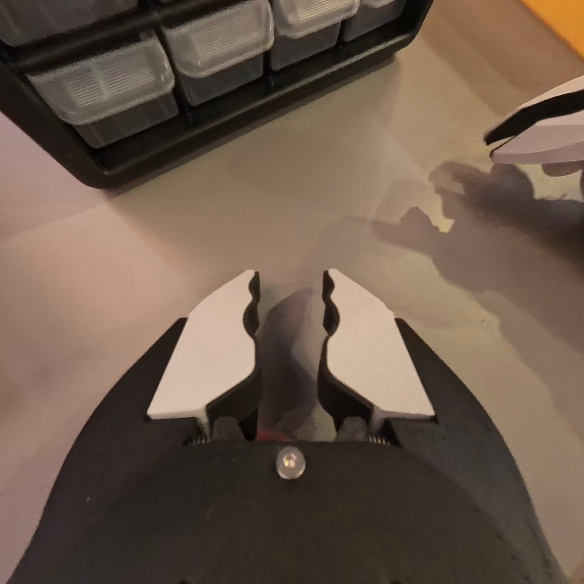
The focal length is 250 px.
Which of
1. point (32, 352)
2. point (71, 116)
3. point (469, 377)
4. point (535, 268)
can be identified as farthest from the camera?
point (535, 268)

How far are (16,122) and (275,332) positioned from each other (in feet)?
0.481

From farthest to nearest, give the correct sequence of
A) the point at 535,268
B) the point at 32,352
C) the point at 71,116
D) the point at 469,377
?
the point at 535,268
the point at 469,377
the point at 32,352
the point at 71,116

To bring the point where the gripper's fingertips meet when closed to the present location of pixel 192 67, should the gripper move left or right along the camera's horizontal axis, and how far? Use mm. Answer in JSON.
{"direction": "left", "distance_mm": 49}

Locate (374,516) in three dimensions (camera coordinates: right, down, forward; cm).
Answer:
(1.4, 3.9, 4.2)

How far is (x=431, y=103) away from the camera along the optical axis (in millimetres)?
198

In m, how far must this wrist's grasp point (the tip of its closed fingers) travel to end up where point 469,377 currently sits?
0.128

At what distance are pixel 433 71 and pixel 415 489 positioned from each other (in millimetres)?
289

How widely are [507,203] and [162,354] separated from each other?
0.804 ft

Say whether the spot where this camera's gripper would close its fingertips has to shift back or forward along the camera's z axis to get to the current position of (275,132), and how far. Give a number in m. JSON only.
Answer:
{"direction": "forward", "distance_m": 0.035}

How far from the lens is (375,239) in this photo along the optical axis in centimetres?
16.8

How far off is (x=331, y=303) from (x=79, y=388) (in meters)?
0.141

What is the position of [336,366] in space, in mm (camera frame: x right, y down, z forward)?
(13, 22, 73)

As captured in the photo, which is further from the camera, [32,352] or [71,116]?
[32,352]

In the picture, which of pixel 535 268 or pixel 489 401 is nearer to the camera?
pixel 489 401

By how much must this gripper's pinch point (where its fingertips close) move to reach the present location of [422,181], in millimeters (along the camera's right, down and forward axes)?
(96, -71, 39)

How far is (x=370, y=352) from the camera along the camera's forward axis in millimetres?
78

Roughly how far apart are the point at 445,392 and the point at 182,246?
0.151 metres

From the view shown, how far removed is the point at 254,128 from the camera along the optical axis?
0.176 metres

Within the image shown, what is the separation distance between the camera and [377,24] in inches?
6.95

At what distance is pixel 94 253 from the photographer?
147 mm

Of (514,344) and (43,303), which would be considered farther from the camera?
(514,344)

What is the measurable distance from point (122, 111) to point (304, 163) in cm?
10.8

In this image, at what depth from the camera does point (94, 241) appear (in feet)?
0.486

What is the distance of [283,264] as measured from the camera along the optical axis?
0.516ft

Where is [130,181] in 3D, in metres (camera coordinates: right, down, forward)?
(-0.104, -0.072, 0.158)

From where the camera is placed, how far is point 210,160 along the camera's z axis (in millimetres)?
167
